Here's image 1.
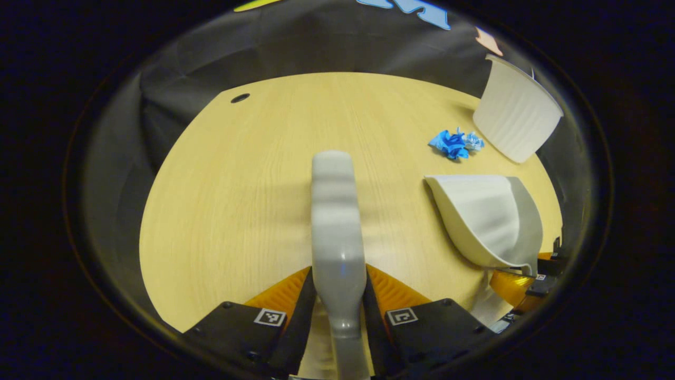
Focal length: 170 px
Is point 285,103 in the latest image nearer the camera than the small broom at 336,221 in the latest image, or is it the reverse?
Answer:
the small broom at 336,221 in the latest image
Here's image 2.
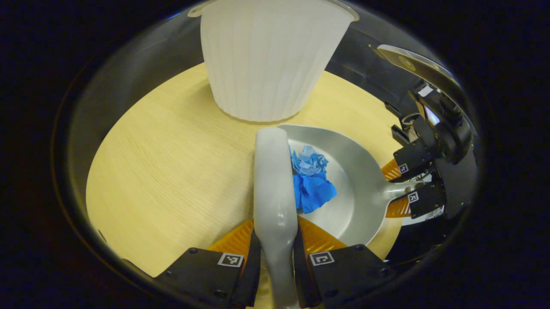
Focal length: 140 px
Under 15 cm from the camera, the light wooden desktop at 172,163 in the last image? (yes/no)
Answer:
no
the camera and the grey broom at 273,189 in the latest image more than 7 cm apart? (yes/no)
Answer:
yes
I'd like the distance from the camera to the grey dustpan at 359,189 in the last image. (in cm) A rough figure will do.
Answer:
roughly 20 cm
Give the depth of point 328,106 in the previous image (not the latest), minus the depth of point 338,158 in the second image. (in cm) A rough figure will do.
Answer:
6 cm
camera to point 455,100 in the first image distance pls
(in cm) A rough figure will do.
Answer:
roughly 37 cm
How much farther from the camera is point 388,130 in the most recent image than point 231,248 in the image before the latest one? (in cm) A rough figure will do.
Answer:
19 cm
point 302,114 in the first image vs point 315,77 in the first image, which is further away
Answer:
point 315,77 in the first image
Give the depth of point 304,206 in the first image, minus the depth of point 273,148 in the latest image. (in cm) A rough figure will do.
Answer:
4 cm
